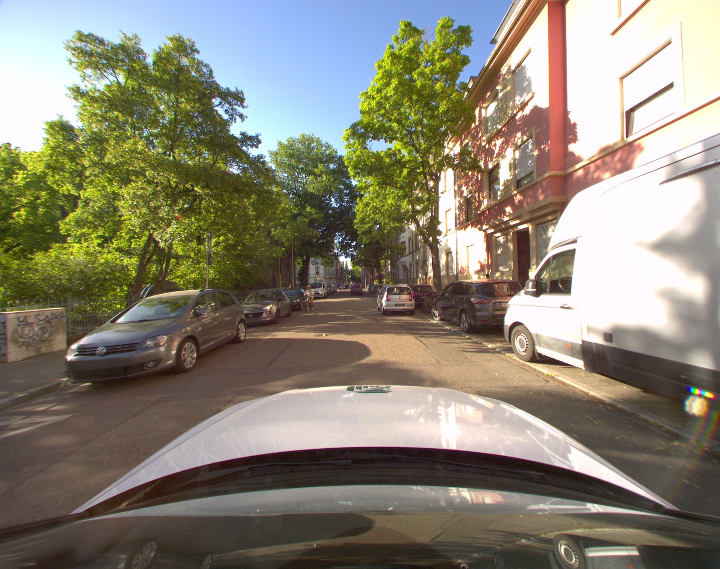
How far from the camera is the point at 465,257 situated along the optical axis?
681 inches

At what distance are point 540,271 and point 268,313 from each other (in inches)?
371

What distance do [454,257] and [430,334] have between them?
12.2 m

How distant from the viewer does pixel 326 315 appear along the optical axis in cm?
1358

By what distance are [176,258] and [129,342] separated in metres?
7.99

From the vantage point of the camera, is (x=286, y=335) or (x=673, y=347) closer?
(x=673, y=347)

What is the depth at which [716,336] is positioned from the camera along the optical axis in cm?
240

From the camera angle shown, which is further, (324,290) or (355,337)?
(324,290)

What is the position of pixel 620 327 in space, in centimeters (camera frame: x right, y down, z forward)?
(313, 54, 330)

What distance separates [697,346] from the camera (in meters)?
2.56

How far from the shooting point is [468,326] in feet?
26.6

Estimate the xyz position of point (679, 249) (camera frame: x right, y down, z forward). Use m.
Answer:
(3.08, -0.33, 2.63)

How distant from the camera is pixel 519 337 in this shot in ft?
17.7

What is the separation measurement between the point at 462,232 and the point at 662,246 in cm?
1551

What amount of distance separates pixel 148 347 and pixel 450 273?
19256 millimetres

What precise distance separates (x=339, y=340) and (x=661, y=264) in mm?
6211

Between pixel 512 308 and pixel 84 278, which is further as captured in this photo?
pixel 84 278

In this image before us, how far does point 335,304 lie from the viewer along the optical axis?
21.2 m

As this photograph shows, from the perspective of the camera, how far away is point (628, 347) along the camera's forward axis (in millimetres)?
3184

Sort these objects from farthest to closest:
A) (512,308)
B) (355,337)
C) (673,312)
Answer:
(355,337) → (512,308) → (673,312)

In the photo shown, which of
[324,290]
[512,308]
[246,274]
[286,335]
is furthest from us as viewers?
[324,290]

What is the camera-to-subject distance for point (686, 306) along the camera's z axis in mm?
2606

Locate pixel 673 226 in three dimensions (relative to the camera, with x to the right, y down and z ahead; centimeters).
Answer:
(307, -56, 269)
